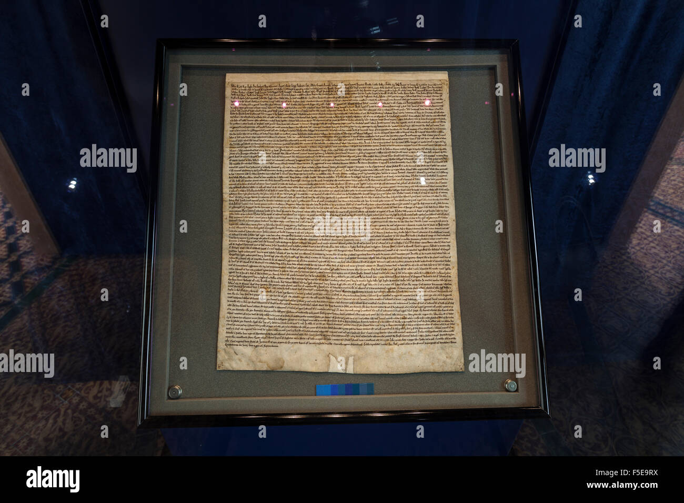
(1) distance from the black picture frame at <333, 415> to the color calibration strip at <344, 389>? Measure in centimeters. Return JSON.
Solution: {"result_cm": 3.8}
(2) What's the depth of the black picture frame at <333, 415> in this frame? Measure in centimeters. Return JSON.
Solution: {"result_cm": 63.2}
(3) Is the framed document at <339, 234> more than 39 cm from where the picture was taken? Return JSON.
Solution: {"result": true}
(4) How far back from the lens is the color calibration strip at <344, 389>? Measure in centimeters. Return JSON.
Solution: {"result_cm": 63.9}
